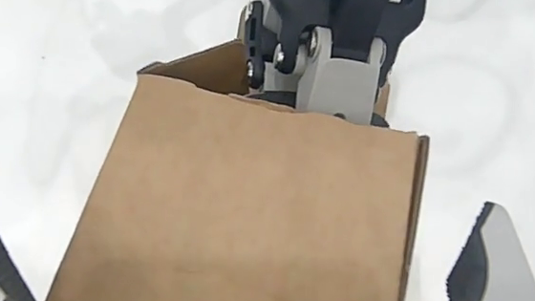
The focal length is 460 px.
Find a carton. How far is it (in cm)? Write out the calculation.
Location: (237, 261)
Edges: (96, 182), (406, 276)
Span in the image = √((406 − 96)² + (276 − 182)²) = 324 px
True span ≈ 8.1 cm
Depth = focal length × true span / span in the image = 460 × 8.1 / 324 = 11.5 cm
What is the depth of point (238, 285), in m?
0.107
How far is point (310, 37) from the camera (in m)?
0.133
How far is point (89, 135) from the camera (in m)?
0.215
